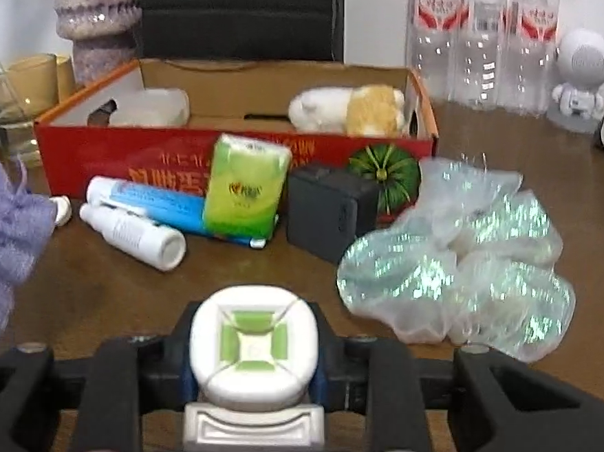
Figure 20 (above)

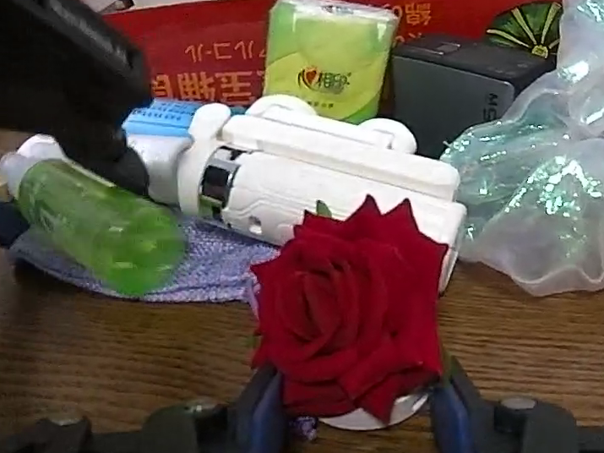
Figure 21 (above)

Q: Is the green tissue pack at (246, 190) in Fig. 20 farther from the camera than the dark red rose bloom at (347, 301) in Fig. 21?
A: yes
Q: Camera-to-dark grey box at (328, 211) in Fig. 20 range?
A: around 33.4cm
